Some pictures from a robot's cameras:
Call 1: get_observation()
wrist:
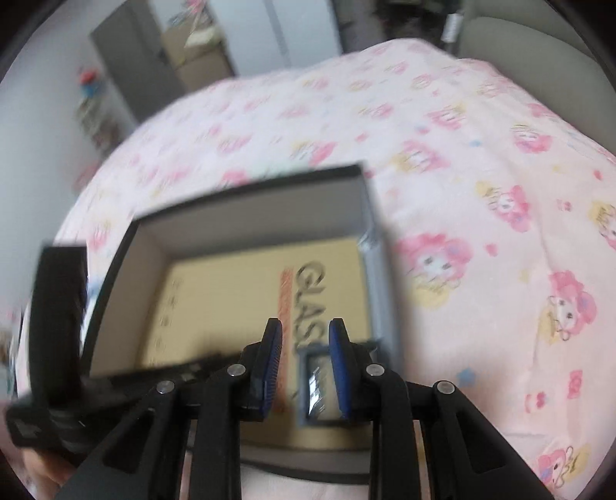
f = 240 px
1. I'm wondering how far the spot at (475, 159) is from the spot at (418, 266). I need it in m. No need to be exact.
about 0.22 m
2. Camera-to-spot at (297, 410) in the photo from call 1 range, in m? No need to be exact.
about 0.17 m
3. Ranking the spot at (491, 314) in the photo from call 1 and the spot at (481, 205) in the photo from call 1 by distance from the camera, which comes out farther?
the spot at (481, 205) in the photo from call 1
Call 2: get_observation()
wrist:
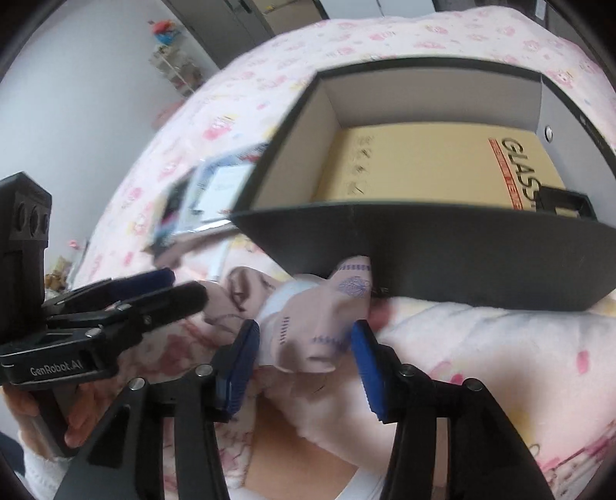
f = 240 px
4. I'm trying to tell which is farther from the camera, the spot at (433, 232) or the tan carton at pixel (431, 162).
the tan carton at pixel (431, 162)
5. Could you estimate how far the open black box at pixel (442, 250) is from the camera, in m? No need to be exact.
about 0.10 m
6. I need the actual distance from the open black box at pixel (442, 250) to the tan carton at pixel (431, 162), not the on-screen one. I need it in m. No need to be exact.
about 0.15 m
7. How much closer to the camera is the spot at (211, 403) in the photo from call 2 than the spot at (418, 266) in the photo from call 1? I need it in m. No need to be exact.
0.16 m
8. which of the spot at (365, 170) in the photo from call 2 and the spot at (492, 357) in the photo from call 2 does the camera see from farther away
the spot at (365, 170) in the photo from call 2
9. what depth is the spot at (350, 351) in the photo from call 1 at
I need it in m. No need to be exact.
about 0.09 m
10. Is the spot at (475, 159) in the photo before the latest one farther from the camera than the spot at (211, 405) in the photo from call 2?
yep
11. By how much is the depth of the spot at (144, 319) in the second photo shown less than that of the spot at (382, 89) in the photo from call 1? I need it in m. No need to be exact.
0.37 m
